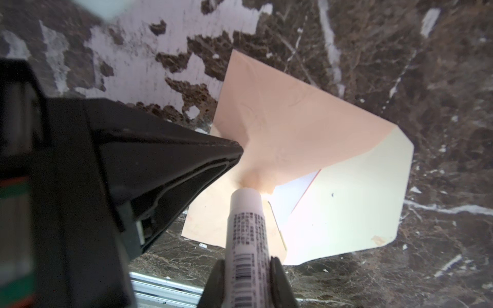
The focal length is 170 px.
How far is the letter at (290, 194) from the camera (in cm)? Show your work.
Real size ≈ 2.4 cm
Edge pixels: (276, 186), (299, 200)
Apparent size = sqrt((299 - 276)^2 + (200 - 186)^2) = 27 px
Depth = focal length * real size / apparent size = 170 * 2.4 / 27 = 15.1 cm
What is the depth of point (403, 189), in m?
0.139
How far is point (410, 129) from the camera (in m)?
0.115
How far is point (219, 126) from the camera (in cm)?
11.8
